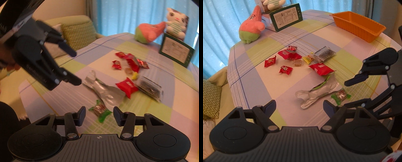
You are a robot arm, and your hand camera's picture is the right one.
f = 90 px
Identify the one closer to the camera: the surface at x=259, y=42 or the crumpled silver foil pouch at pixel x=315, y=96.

The nearer one is the crumpled silver foil pouch at pixel x=315, y=96.

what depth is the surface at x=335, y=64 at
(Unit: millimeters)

Approximately 271 millimeters.

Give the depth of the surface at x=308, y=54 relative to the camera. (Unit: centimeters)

The depth is 31.5 centimeters.

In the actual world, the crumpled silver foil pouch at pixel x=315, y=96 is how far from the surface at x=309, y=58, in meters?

It comes to 0.131 meters.

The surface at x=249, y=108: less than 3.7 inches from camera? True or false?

False

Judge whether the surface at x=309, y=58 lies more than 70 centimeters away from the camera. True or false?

False

